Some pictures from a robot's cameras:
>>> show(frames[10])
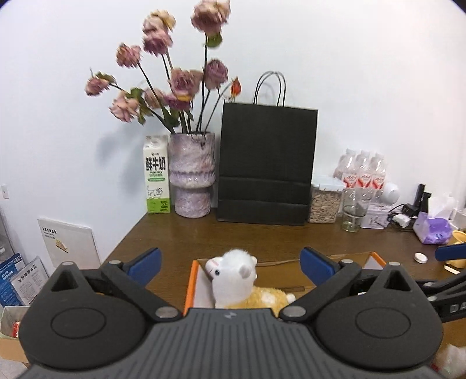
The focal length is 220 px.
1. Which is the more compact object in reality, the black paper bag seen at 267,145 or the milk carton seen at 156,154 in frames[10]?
milk carton
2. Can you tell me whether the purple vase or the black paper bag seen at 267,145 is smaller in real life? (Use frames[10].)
purple vase
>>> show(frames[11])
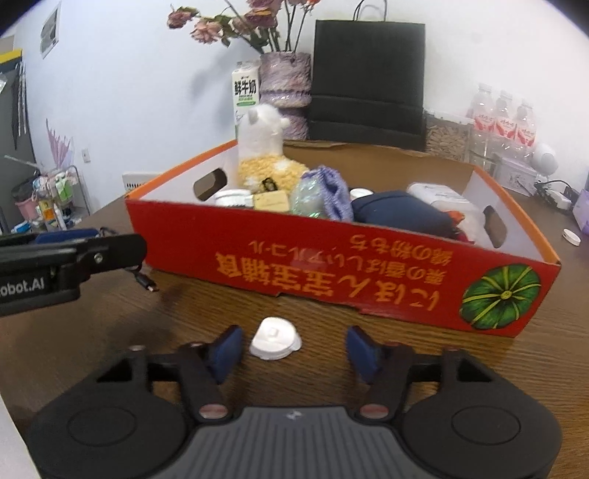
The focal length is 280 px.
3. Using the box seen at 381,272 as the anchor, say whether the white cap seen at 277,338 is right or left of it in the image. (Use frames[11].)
left
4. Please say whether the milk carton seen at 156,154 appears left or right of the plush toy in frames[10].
left
